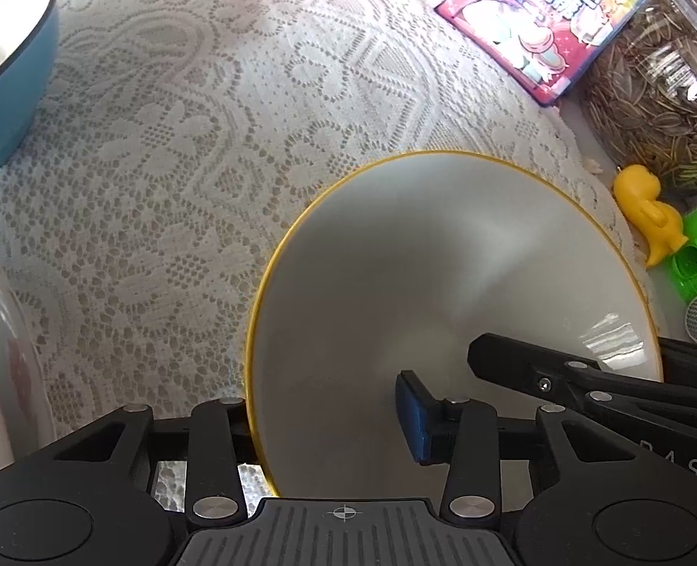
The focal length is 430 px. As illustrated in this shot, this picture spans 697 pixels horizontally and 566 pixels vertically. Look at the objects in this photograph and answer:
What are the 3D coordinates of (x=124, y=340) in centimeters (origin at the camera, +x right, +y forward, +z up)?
(-9.0, 15.9, -2.4)

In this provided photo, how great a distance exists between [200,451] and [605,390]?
0.373ft

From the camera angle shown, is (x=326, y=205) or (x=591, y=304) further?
(x=591, y=304)

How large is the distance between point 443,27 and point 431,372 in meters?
0.26

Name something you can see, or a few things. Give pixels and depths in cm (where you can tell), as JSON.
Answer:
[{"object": "lace tablecloth", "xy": [202, 113]}, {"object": "sunflower-seed jar", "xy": [679, 107], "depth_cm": 20.7}, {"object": "pink marshmallow bag", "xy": [546, 3], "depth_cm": 24.5}]

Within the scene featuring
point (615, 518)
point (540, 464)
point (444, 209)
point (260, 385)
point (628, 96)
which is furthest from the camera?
point (628, 96)

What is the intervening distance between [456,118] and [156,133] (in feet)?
0.58

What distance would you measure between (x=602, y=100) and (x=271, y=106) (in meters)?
0.24

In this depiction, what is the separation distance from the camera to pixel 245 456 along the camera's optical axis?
94 mm

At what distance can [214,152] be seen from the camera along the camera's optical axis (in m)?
0.20

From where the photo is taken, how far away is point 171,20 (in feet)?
0.74

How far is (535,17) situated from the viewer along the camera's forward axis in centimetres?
25.5

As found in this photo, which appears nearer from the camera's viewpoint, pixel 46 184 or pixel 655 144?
pixel 46 184

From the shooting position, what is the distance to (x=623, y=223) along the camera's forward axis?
252 mm

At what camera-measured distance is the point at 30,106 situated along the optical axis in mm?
148

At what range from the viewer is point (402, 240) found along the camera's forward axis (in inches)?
5.70

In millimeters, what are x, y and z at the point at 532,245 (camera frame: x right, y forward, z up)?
(70, 155, 14)

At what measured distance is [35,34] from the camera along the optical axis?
0.12 m
